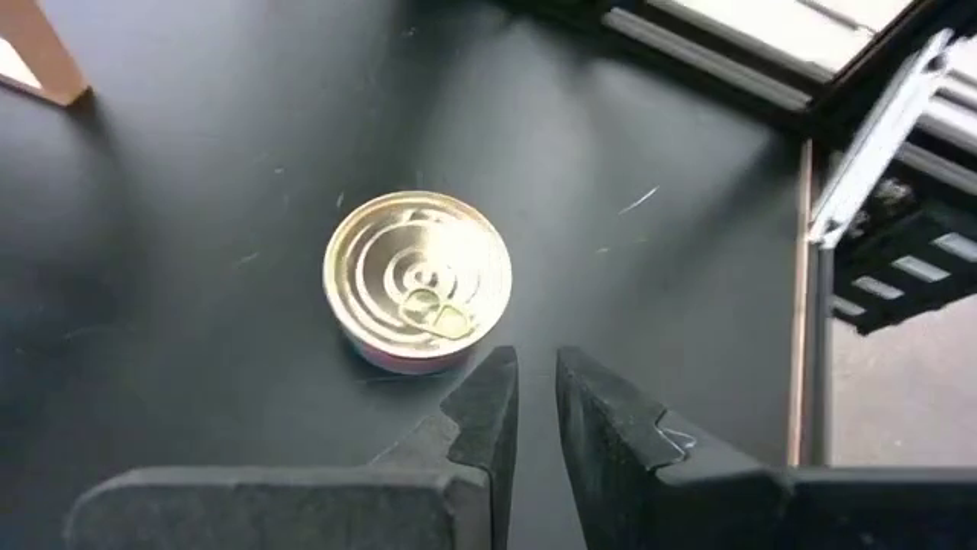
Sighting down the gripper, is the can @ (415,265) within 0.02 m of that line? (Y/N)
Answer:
N
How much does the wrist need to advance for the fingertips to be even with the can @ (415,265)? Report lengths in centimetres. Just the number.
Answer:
12.4
